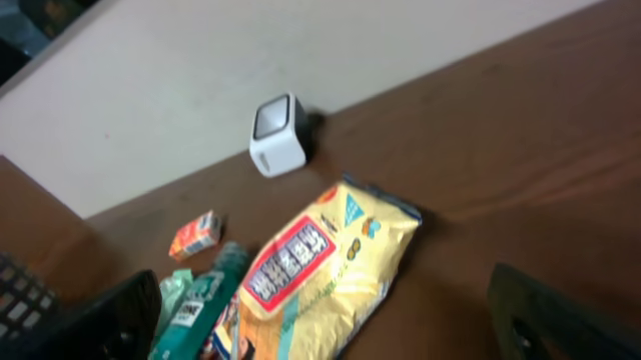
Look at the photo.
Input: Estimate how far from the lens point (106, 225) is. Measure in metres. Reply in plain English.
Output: From the lens, point (106, 225) is about 0.82 metres away.
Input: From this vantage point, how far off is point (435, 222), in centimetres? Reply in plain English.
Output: From the viewpoint of this photo, point (435, 222) is 31 centimetres away.
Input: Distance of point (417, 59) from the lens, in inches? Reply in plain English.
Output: Relative to the camera, point (417, 59) sits at a depth of 22 inches.
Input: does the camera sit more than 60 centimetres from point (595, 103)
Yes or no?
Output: No.
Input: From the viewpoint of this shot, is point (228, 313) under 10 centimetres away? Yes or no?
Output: No.
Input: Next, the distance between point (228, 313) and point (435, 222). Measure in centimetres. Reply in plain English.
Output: The actual distance between point (228, 313) and point (435, 222) is close to 22 centimetres.
